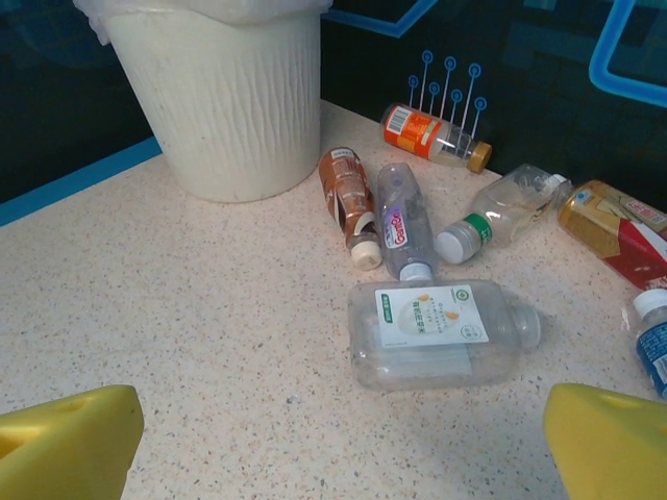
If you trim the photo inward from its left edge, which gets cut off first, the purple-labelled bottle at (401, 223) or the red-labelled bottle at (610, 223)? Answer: The purple-labelled bottle.
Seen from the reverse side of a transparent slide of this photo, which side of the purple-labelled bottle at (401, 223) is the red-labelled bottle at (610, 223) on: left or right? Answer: Left.
